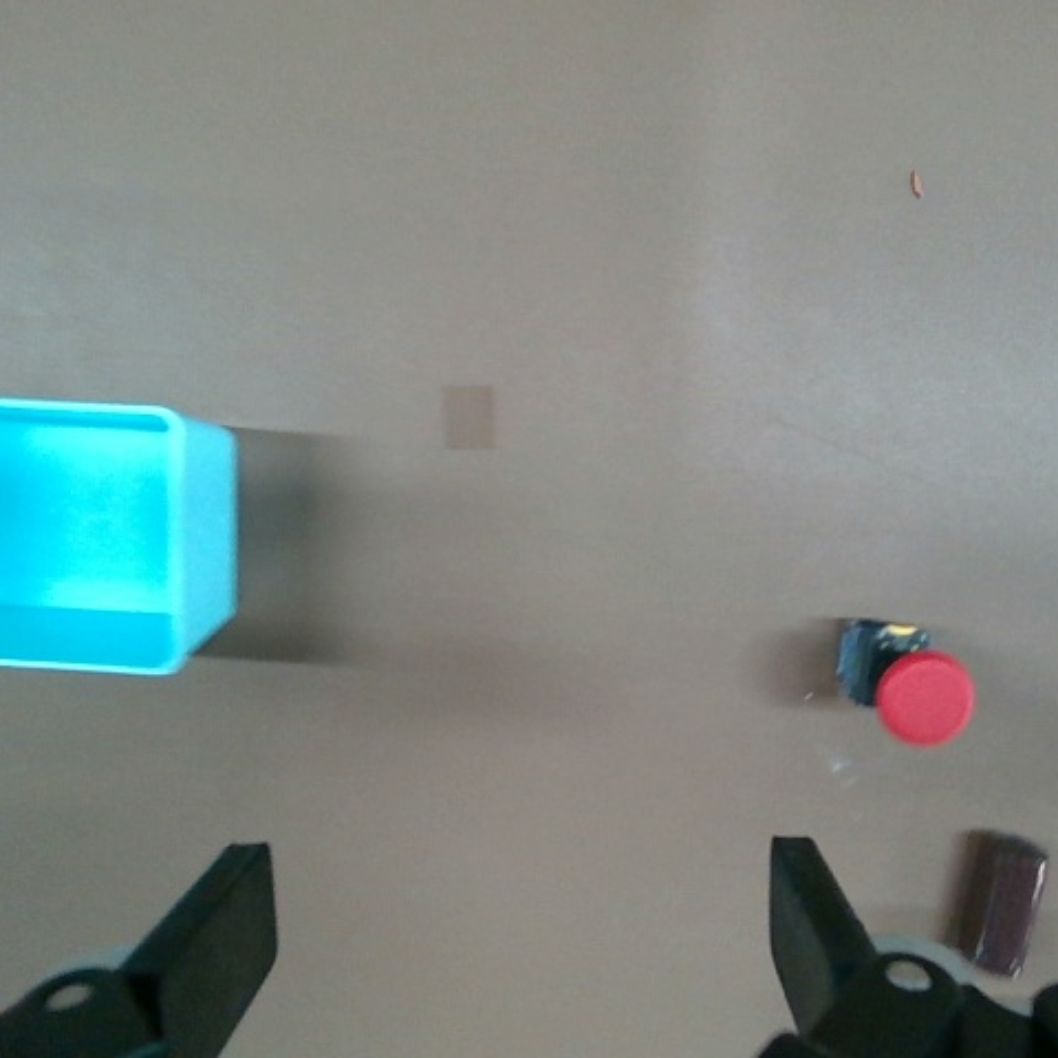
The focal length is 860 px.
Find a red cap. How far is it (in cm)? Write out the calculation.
Pixel: (929, 688)
Edge pixels: (876, 697), (973, 697)
Size in the image = 973 - 876 = 97 px
Real size ≈ 3.8 cm
Depth = focal length · real size / size in the image = 860 · 3.8 / 97 = 33.7 cm
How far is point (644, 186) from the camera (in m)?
0.385
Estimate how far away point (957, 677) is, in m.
0.338
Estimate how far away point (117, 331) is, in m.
0.395
